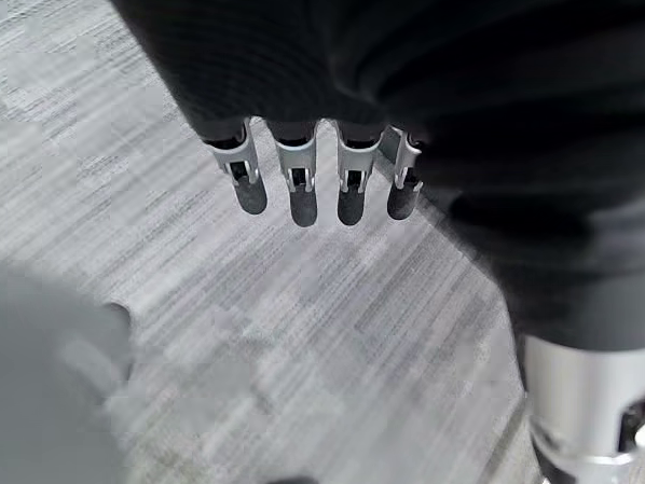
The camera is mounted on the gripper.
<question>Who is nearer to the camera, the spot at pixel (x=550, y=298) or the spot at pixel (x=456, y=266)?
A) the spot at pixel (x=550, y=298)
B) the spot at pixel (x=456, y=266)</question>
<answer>A) the spot at pixel (x=550, y=298)</answer>
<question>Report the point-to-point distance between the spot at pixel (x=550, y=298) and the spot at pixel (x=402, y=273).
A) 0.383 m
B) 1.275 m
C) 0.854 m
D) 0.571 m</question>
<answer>D) 0.571 m</answer>
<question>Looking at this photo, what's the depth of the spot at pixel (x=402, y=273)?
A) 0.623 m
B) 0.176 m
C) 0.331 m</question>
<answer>A) 0.623 m</answer>
